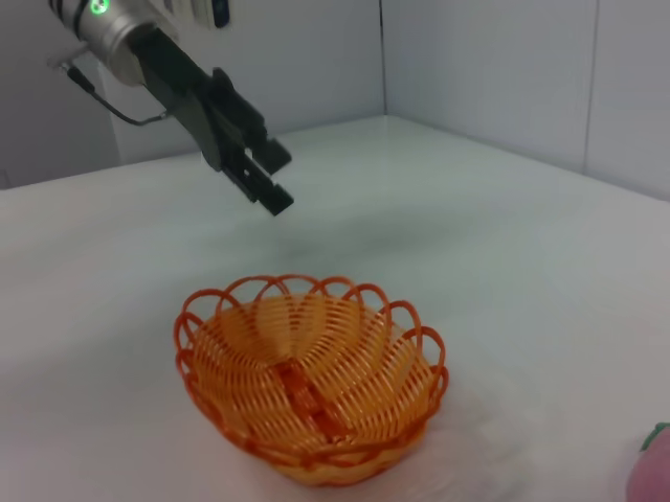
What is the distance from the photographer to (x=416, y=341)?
1.100ft

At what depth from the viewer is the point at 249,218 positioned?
62.7cm

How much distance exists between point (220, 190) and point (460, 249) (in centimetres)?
31.1

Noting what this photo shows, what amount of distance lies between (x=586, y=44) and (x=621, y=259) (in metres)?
0.258

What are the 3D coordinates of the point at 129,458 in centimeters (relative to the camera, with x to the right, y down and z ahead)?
(-10.8, 10.5, 32.6)

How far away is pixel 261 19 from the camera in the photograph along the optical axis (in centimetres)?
88.5

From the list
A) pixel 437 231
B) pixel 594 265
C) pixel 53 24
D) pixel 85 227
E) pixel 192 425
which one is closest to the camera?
pixel 192 425

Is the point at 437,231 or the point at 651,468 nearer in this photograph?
the point at 651,468

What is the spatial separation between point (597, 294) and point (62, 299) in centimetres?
39.6

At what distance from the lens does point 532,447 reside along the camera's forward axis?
0.307 metres

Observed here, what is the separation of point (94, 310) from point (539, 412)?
32.5cm

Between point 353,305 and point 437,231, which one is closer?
point 353,305

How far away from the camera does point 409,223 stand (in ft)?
1.898

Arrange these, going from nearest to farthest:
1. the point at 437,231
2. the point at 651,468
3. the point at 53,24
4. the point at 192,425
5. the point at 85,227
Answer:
the point at 651,468, the point at 192,425, the point at 437,231, the point at 85,227, the point at 53,24

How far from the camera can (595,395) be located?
1.109ft

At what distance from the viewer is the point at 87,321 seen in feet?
1.511

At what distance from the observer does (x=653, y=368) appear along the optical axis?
0.354 metres

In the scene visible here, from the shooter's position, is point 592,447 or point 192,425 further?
point 192,425

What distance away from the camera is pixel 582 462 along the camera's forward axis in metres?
0.296

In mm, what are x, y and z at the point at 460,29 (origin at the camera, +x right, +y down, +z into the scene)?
(147, -278, 796)

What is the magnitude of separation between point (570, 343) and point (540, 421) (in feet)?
0.251

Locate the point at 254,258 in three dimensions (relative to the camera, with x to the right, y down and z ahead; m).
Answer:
(-0.074, 0.006, 0.536)

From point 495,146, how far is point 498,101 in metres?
0.056
